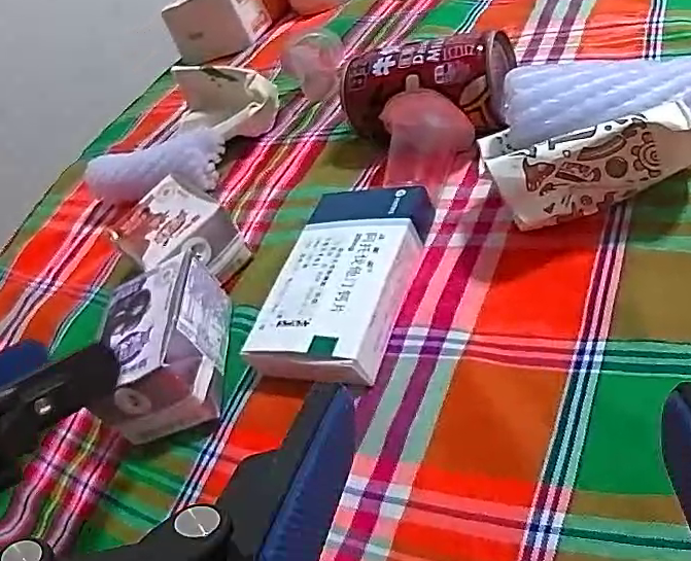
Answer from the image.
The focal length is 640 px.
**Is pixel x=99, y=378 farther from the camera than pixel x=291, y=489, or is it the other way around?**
Looks like pixel x=99, y=378.

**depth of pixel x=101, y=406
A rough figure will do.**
The camera is 243 millimetres from pixel x=101, y=406.

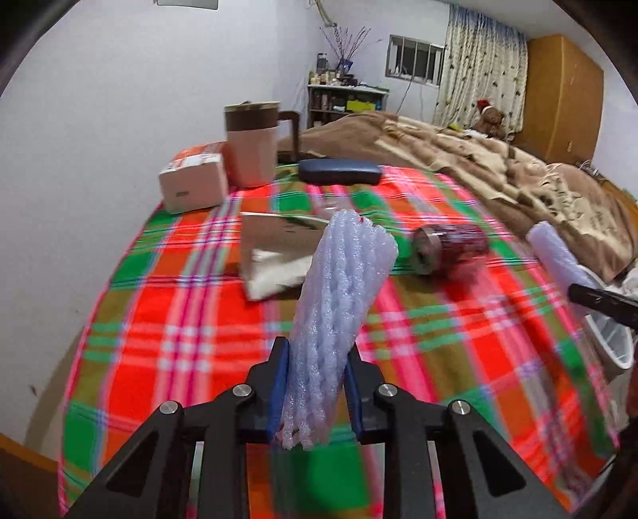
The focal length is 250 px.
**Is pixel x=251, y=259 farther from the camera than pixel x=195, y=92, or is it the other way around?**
Looks like pixel x=195, y=92.

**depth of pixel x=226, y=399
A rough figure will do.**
The camera is 71 millimetres from pixel x=226, y=399.

